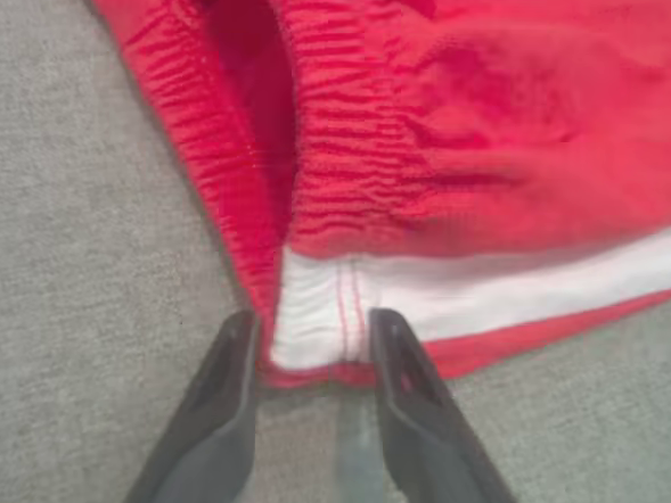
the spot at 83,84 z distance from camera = 13.0 cm
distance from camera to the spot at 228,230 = 11.9 cm
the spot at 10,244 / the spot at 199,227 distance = 3.8 cm
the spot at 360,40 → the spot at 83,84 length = 6.7 cm
